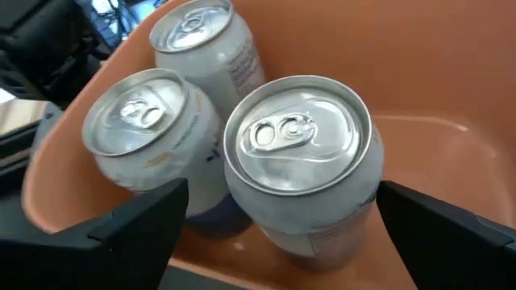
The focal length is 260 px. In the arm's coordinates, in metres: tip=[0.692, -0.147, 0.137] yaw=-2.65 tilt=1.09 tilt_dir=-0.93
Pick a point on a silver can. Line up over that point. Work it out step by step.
Silver can: at (300, 164)
Spot straight below the gripper: (284, 192)
Error right in the image ~ 0.009 m
Error up in the image ~ 0.001 m
Image right, in the arm's axes = (cos(yaw), sin(yaw)) = (cos(-2.65), sin(-2.65)) = (-0.882, -0.472)
Image up, in the arm's axes = (-sin(yaw), cos(yaw)) = (0.472, -0.882)
Move = error right * image right + error up * image up = 0.009 * (-0.882, -0.472) + 0.001 * (0.472, -0.882) = (-0.007, -0.005) m
New position = tip + move = (0.692, -0.147) + (-0.007, -0.005) = (0.685, -0.152) m
Distance to move = sqrt((-0.007)**2 + (-0.005)**2) = 0.009 m
Lined up before the move (within 0.02 m)? 0.009 < 0.02, so yes
